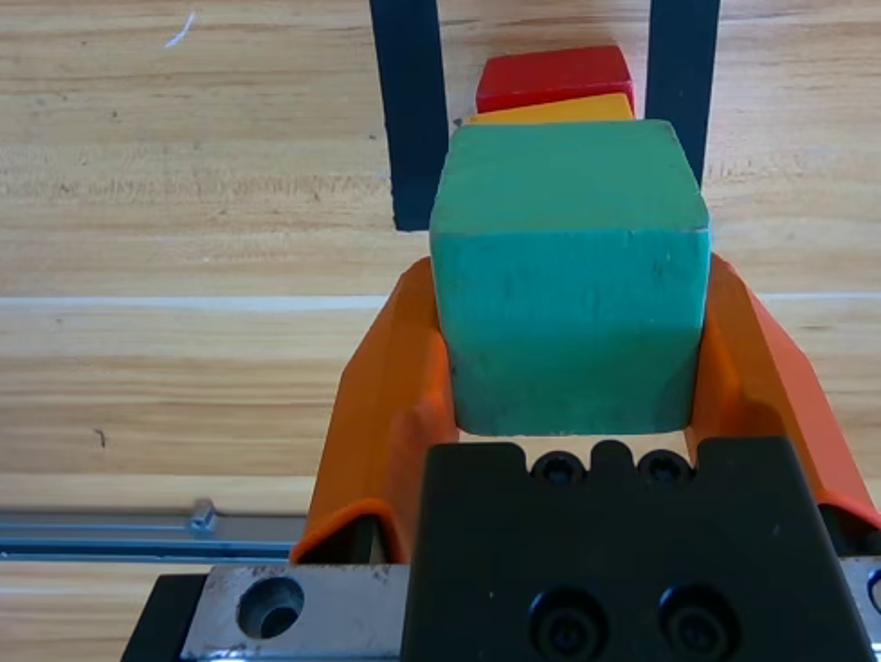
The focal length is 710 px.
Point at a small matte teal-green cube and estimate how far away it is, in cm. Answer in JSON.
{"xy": [570, 237], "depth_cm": 10.3}
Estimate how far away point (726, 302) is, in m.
0.116
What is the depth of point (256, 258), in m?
0.251
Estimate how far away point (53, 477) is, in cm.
30.9
